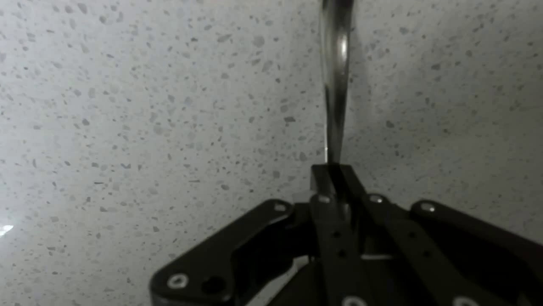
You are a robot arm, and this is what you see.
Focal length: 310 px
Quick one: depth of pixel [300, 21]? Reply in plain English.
That's 0.154 metres.
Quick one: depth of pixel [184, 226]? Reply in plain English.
That's 0.188 metres.
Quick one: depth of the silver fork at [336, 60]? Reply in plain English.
That's 0.153 metres.
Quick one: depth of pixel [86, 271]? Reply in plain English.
That's 0.194 metres.
